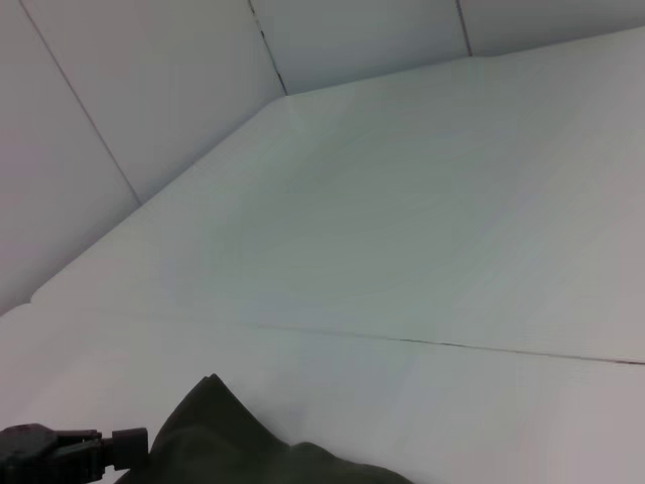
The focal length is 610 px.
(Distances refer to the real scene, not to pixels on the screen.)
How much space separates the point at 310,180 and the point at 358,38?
36.4cm

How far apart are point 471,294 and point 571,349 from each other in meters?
0.09

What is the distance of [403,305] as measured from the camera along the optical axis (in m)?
0.47

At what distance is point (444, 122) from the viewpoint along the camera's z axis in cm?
75.2

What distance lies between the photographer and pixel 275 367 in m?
0.47

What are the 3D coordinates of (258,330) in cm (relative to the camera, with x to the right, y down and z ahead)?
(-5.9, 7.3, 51.9)

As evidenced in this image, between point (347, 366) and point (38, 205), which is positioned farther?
point (38, 205)

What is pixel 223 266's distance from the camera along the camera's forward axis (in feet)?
2.13

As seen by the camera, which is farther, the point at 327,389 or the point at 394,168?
the point at 394,168

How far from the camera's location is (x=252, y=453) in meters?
0.39

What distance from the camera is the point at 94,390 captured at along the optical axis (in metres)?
0.54

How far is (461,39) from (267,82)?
1.268 ft

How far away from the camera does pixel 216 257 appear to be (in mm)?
675

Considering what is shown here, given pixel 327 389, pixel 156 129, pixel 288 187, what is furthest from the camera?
pixel 156 129

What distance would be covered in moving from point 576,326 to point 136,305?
0.45m

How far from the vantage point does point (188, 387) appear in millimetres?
487

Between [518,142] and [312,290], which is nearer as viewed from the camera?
[312,290]

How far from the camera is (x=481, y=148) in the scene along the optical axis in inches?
25.65

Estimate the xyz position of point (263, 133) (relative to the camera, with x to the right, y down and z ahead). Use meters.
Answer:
(-0.106, -0.182, 1.006)

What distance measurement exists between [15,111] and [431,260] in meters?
0.59

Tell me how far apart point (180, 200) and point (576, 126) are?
0.54m

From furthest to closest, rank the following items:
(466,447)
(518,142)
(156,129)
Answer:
(156,129) → (518,142) → (466,447)

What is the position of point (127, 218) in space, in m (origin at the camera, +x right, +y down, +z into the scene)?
(-0.296, -0.038, 0.906)
